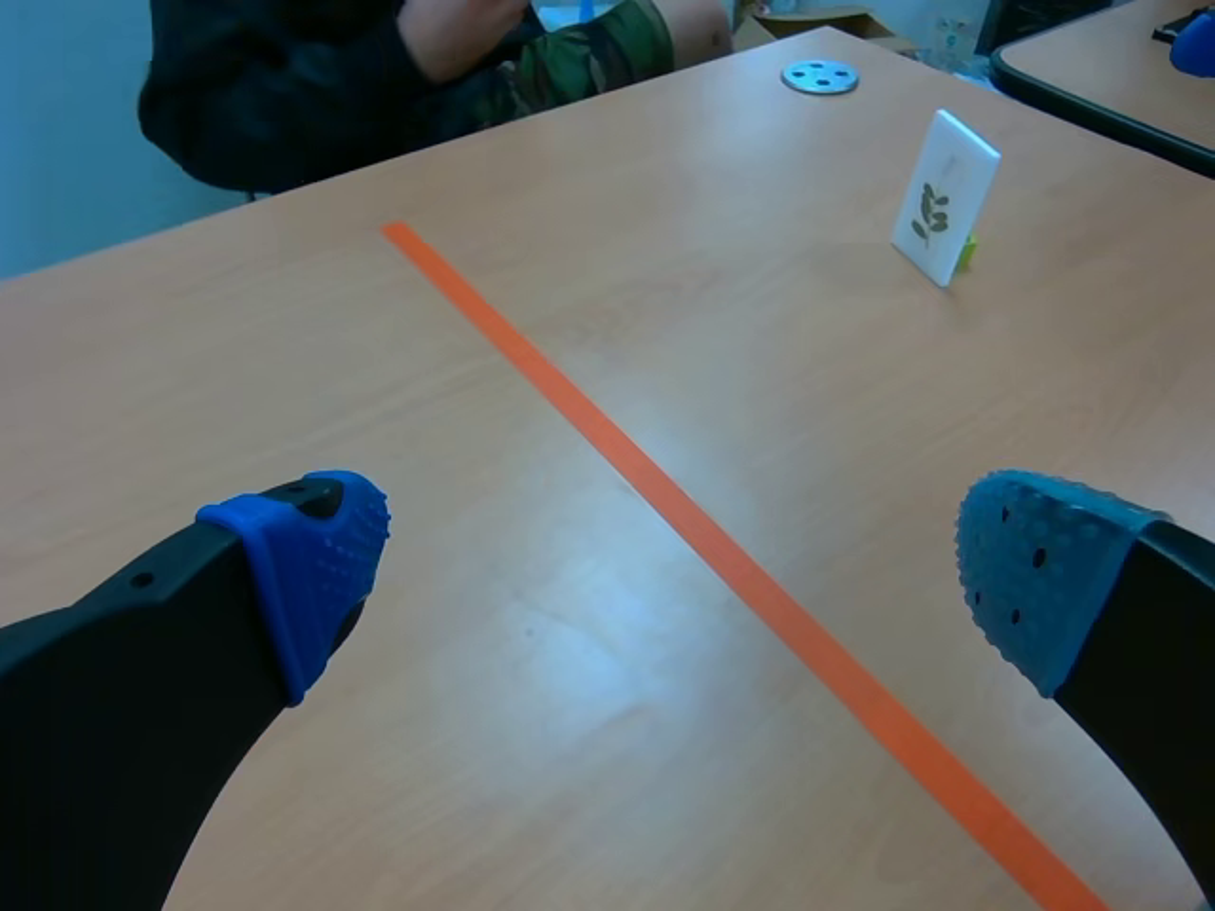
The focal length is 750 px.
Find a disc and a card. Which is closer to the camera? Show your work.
Disc: at (817, 78), depth ≈ 72.8 cm
Card: at (944, 196), depth ≈ 49.7 cm
Depths: 49.7 < 72.8
Answer: card
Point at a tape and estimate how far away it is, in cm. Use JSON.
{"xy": [640, 469], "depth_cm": 40.1}
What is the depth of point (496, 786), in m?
0.299
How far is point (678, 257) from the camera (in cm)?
51.2
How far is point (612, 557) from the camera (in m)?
0.366
